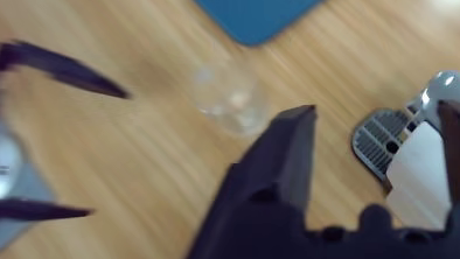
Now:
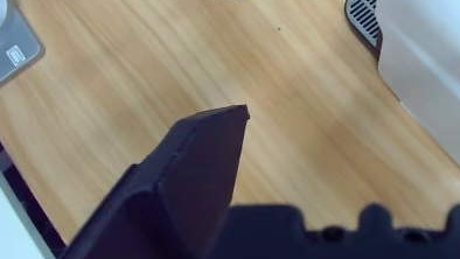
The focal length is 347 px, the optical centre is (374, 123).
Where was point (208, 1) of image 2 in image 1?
[220, 141]
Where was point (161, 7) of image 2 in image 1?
[173, 149]
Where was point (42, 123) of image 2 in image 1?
out of view
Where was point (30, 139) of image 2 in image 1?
out of view
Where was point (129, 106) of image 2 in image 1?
[143, 256]
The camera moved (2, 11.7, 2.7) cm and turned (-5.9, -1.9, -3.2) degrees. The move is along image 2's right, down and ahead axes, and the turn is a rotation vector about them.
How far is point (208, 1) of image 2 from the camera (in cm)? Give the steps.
Same point in image 1: (220, 141)
Lens distortion: small
Corrected for the turn = (220, 141) rotated by (5.9, 1.9, 3.2) degrees = (234, 97)
Parallax in y = 97 - 1 = 96 px
Pixels from centre = 97 - 123 = -26 px
Depth = (focal length · move down - pixels from centre · move ahead) / parallax = (347 · 11.7 - (-26) · 2.7) / 96 = (4059.9 - (-70.2)) / 96 = 4130.1 / 96 = 43.0 cm
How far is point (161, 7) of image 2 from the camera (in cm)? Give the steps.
Same point in image 1: (173, 149)
Lens distortion: small
Corrected for the turn = (173, 149) rotated by (5.9, 1.9, 3.2) degrees = (188, 102)
Parallax in y = 102 - 7 = 95 px
Pixels from centre = 102 - 123 = -21 px
Depth = (focal length · move down - pixels from centre · move ahead) / parallax = (347 · 11.7 - (-21) · 2.7) / 95 = (4059.9 - (-56.7)) / 95 = 4116.6 / 95 = 43.3 cm
